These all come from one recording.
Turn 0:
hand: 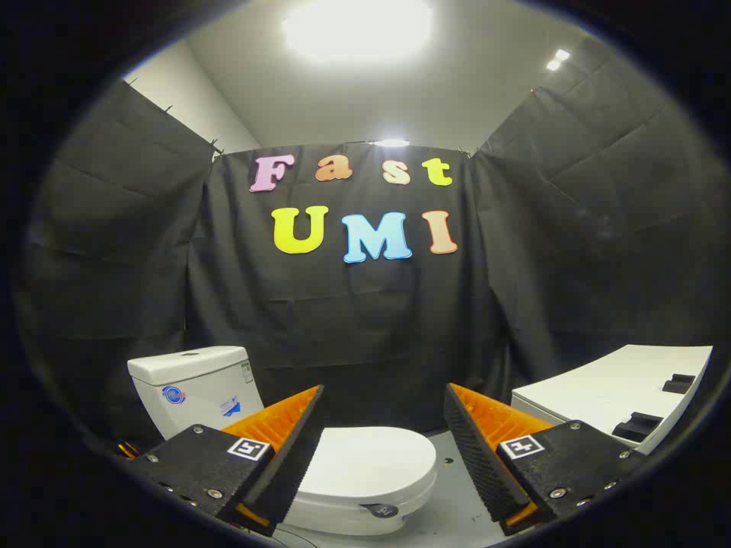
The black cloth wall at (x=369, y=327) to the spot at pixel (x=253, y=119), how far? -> It comes to 3.00m.
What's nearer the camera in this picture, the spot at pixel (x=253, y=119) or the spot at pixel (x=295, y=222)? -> The spot at pixel (x=295, y=222) is closest.
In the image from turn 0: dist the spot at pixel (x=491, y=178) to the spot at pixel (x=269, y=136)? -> Looks like 2.73m.
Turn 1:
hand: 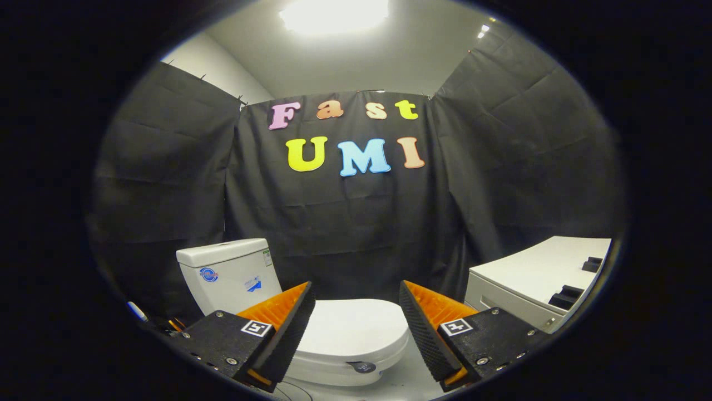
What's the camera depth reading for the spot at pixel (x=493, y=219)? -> It's about 0.77m away.
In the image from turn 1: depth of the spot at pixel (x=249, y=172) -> The spot at pixel (x=249, y=172) sits about 1.16m away.
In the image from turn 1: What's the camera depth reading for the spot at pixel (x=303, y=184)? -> It's roughly 1.28m from the lens.
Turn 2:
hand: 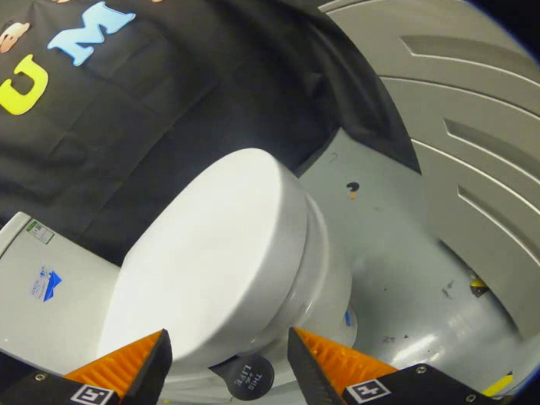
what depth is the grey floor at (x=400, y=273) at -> Depth: 0.59m.
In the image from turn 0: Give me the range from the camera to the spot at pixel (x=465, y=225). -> Close to 1.39m.
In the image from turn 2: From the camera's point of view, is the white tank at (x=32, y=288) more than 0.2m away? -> yes
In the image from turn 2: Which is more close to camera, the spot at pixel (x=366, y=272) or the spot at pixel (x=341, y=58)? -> It's the spot at pixel (x=366, y=272).
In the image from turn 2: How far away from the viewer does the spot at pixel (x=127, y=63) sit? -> I'd estimate 0.78m.
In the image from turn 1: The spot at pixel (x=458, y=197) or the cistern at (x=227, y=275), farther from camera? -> Looks like the spot at pixel (x=458, y=197).
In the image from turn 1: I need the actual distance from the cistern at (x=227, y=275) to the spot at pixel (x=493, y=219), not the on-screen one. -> Roughly 1.19m.
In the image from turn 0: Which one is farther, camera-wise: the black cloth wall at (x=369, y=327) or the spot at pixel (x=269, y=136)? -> It's the spot at pixel (x=269, y=136).
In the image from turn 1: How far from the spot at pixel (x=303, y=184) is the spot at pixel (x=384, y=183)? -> Somewhere around 0.60m.
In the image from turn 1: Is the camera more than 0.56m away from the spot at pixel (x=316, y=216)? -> yes
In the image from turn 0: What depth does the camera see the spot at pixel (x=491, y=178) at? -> 1.23m, roughly.
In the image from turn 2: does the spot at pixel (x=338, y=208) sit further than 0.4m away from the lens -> yes
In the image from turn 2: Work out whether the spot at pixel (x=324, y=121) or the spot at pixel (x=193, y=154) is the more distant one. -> The spot at pixel (x=324, y=121) is more distant.
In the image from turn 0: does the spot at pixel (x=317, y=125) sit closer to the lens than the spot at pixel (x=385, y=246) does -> no
